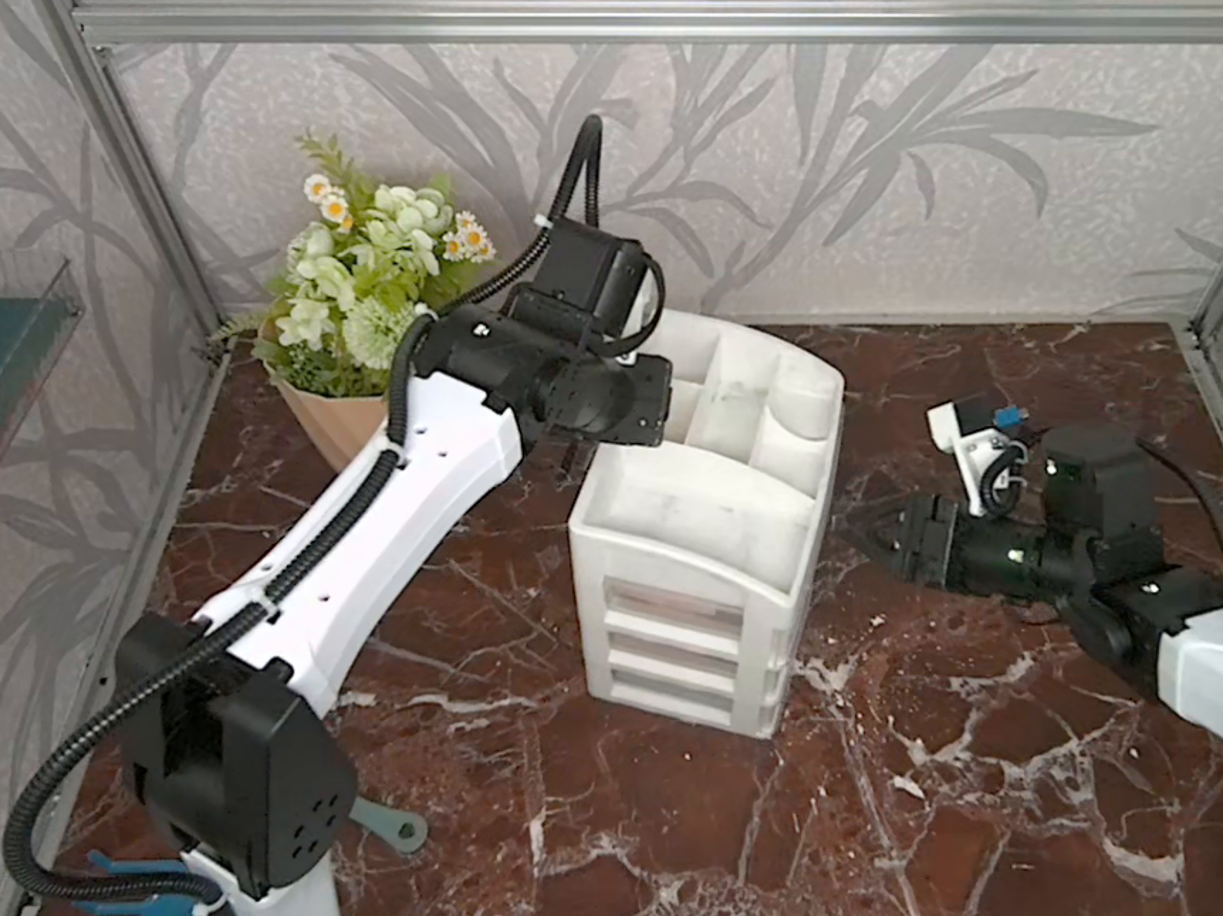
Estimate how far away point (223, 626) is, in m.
0.47
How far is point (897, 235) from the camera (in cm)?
118.9
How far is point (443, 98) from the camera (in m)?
1.05
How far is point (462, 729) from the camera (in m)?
0.92
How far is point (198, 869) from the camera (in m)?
0.53
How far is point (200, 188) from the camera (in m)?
1.12
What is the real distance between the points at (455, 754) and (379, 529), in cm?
46.6
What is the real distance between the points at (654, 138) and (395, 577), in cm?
68.4
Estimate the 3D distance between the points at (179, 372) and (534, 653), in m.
0.58
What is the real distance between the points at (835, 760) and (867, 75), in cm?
65.1
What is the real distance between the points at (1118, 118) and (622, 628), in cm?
72.9
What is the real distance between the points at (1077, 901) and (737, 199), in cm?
74.0
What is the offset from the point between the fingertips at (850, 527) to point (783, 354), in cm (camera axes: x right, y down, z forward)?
-4.7, -13.9, 4.9
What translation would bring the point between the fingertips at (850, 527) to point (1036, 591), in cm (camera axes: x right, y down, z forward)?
11.0, 3.3, -10.5
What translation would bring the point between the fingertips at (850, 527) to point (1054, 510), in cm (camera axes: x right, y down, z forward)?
11.0, -2.6, -13.7
